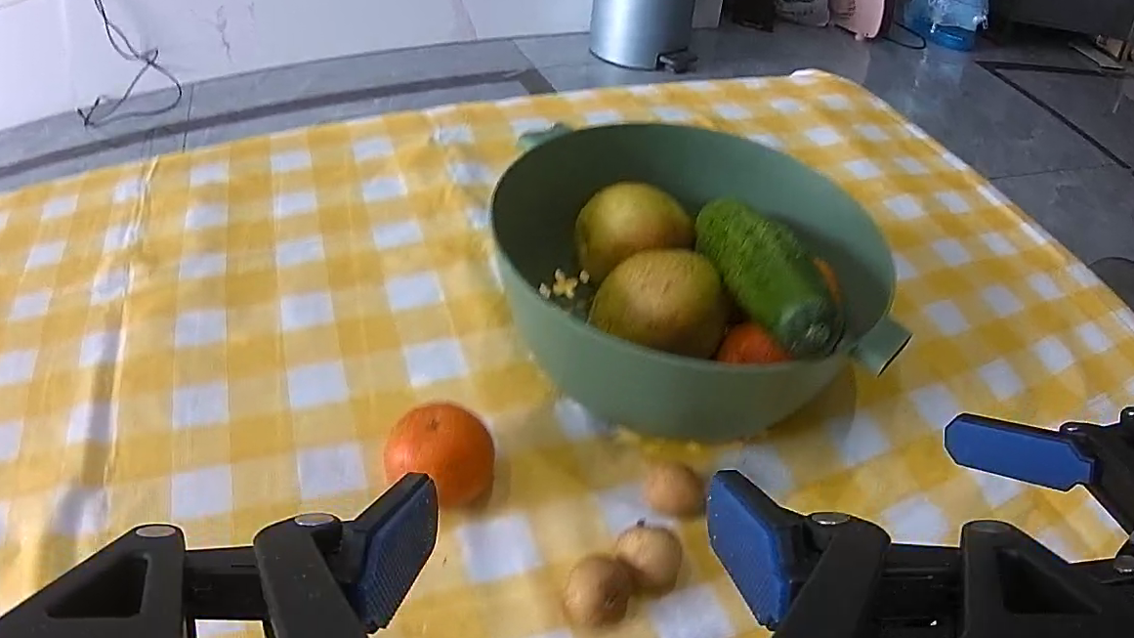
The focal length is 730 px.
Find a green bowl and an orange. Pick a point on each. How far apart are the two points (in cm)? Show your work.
Green bowl: at (646, 391), depth ≈ 29.1 cm
Orange: at (440, 439), depth ≈ 28.9 cm
Difference in the image plane ≈ 8.5 cm
Depth difference = 29.1 − 28.9 = 0.2 cm
Straight-line distance = √(difference in the image plane² + depth difference²) = √(8.5² + 0.2²) = 8.5 cm
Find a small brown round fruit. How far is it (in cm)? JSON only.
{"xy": [597, 593], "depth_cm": 25.9}
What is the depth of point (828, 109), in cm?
64.4
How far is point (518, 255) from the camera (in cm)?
36.5
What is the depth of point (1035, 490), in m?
0.328
